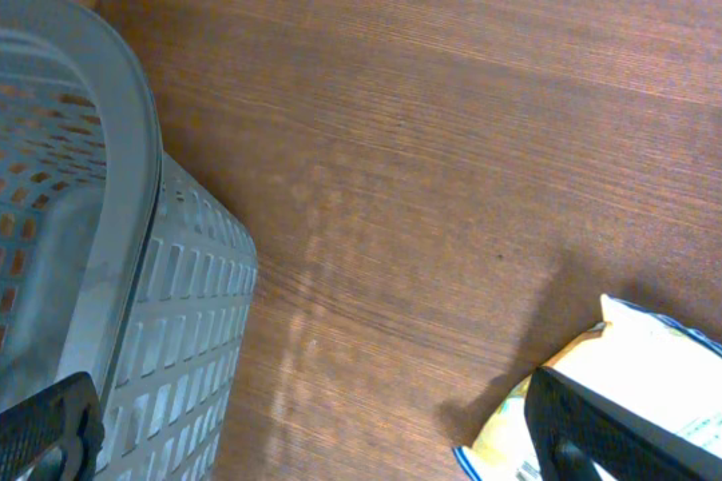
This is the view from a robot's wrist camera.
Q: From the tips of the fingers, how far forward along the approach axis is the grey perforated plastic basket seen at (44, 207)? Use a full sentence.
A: Counting only the direction the gripper points, the grey perforated plastic basket seen at (44, 207) is ahead of the jaw tips by 334 millimetres.
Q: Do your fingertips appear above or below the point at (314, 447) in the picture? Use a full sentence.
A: In the picture, the fingertips are above the point at (314, 447).
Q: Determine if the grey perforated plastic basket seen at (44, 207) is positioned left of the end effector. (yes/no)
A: yes
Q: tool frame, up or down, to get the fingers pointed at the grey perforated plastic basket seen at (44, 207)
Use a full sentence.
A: To aim directly at the grey perforated plastic basket seen at (44, 207), the end effector must shift, in its own frame, down.
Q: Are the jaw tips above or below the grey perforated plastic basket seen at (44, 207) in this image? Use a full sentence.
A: The jaw tips appear below the grey perforated plastic basket seen at (44, 207) in the image.
